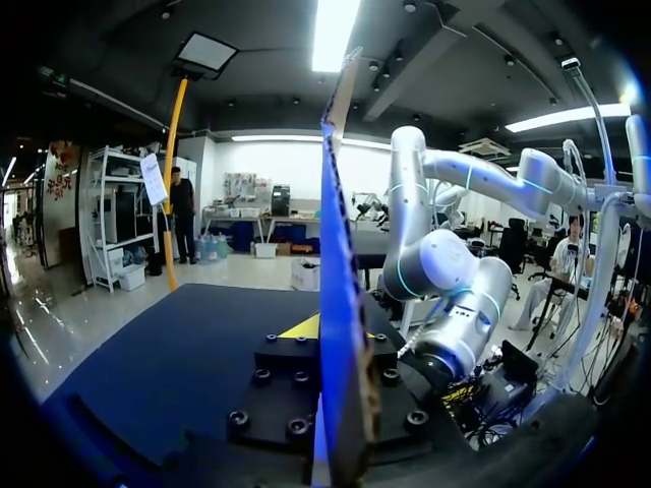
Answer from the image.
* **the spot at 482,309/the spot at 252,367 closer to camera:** the spot at 482,309
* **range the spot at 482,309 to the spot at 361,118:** 486 centimetres
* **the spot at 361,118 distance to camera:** 420 centimetres
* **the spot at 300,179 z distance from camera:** 463 centimetres
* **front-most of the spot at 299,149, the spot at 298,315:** the spot at 298,315
